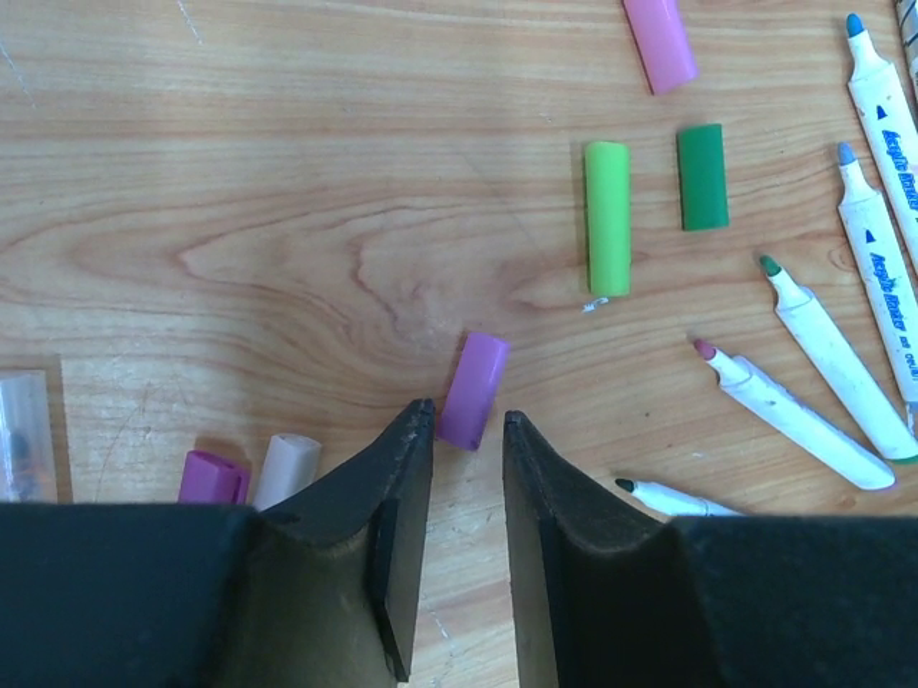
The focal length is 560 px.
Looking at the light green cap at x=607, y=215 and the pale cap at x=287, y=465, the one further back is the light green cap.
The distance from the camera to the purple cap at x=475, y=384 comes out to 6 in.
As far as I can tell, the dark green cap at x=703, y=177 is 6 in from the camera.
